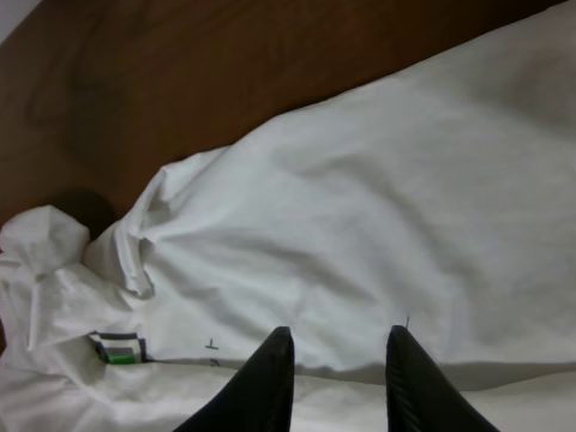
Question: How far does the arm still need to advance before the fingertips are even with the shirt seen at column 442, row 205?
Answer: The shirt seen at column 442, row 205 is 13.1 centimeters ahead.

Question: How far to the left or right of where the gripper is pointing is the shirt seen at column 442, row 205?
Answer: Roughly 5.6 centimeters right for the shirt seen at column 442, row 205.

